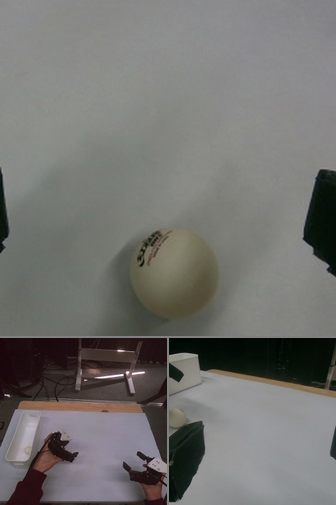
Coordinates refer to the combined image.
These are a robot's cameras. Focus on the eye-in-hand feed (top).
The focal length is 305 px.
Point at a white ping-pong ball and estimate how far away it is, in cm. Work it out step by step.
Pixel: (174, 272)
Edges: (129, 273), (217, 273)
Size in pixels = 217 - 129 = 88 px
Physical size ≈ 3.8 cm
Distance from the camera = focal length * physical size / size in pixels = 305 * 3.8 / 88 = 13.2 cm
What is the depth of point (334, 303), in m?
0.150
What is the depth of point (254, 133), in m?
0.193
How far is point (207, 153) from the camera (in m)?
0.188
